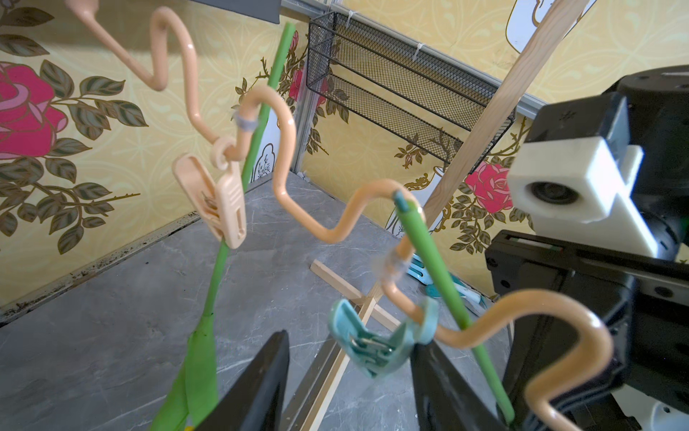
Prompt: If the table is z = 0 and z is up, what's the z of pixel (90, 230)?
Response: Approx. 4.3 centimeters.

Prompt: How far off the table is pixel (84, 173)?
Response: Approx. 13.3 centimeters.

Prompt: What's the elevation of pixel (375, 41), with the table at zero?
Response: Approx. 37.8 centimeters.

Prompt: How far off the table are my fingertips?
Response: Approx. 31.1 centimeters.

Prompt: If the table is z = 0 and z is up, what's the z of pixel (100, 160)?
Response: Approx. 14.5 centimeters.

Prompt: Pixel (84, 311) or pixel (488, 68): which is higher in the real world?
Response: Pixel (488, 68).

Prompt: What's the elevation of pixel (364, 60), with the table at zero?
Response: Approx. 33.6 centimeters.

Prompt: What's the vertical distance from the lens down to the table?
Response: Approx. 40.3 centimeters.

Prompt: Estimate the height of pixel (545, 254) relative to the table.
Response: Approx. 34.0 centimeters.

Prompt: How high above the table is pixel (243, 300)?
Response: Approx. 0.0 centimeters.

